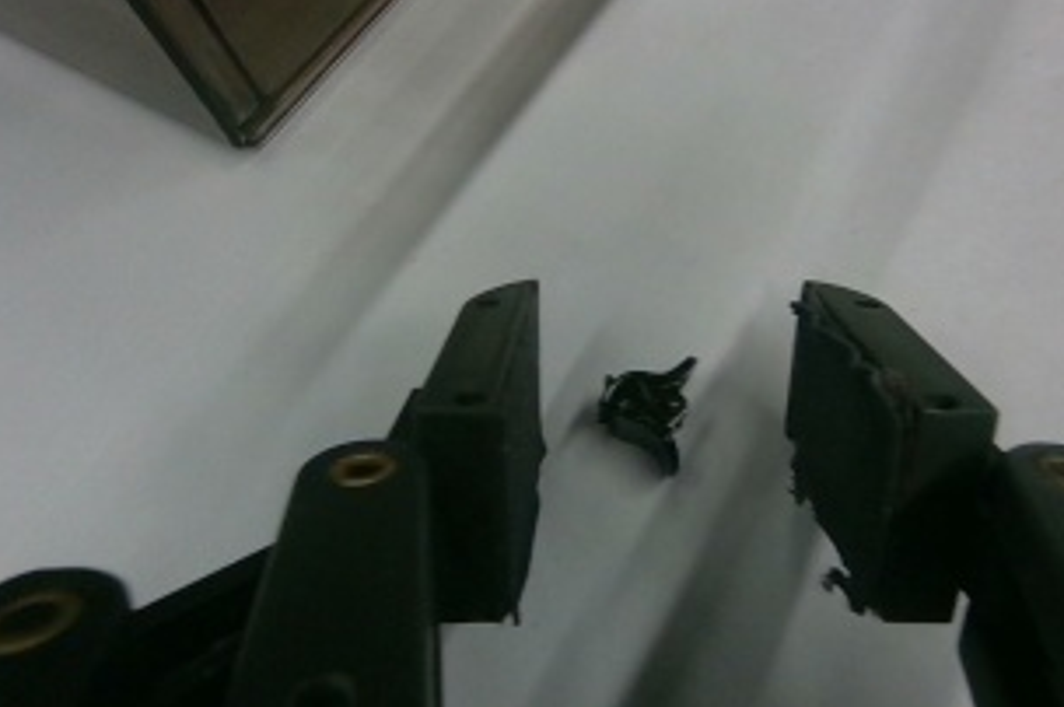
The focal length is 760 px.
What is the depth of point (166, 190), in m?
0.136
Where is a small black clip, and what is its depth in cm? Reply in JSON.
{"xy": [652, 414], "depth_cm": 10.8}
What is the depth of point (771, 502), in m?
0.108
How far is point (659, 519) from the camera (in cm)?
10.8
